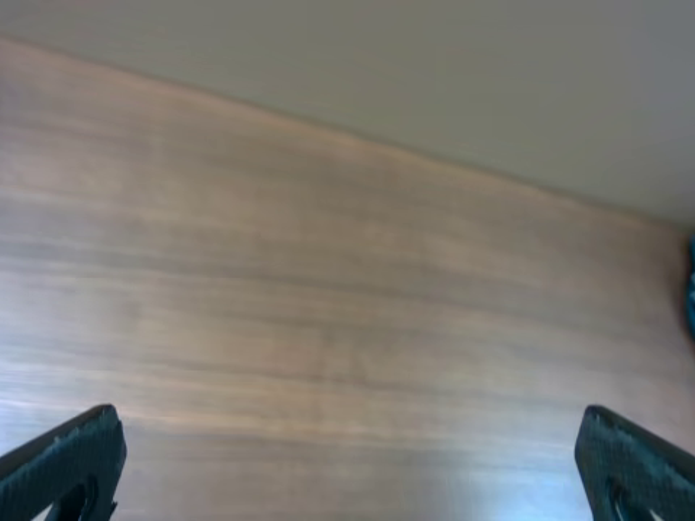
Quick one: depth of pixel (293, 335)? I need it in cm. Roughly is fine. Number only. 43
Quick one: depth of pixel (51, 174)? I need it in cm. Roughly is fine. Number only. 44
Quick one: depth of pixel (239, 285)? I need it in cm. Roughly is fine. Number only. 44
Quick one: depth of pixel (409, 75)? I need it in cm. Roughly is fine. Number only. 54
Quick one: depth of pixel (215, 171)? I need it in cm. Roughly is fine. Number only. 50
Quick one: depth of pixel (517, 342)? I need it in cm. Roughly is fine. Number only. 52
